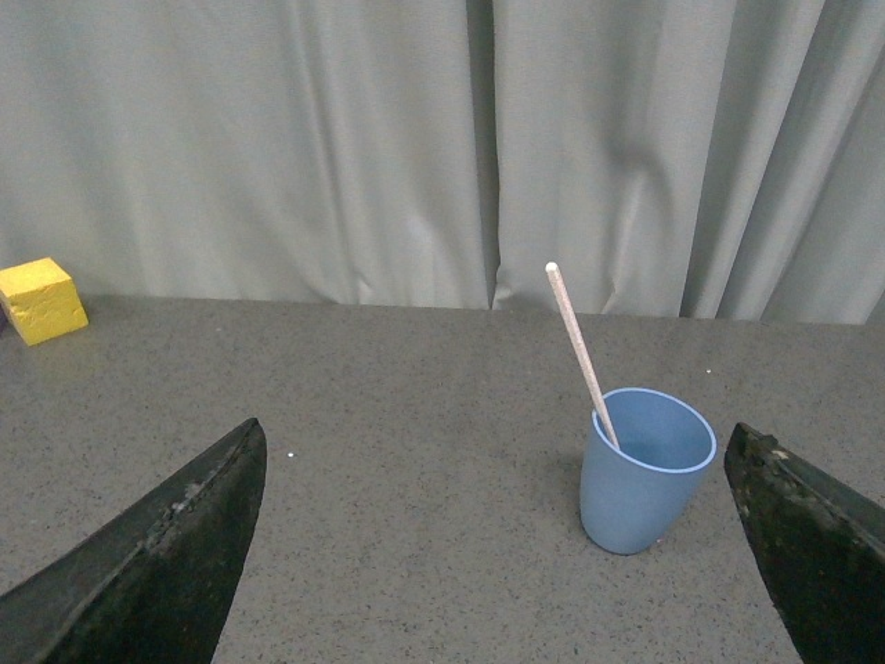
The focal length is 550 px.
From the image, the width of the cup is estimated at seven centimetres.
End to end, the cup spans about twelve centimetres.
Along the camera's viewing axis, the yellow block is fifty-six centimetres out.
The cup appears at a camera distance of thirty-two centimetres.
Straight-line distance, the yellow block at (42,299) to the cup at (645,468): fifty-nine centimetres.
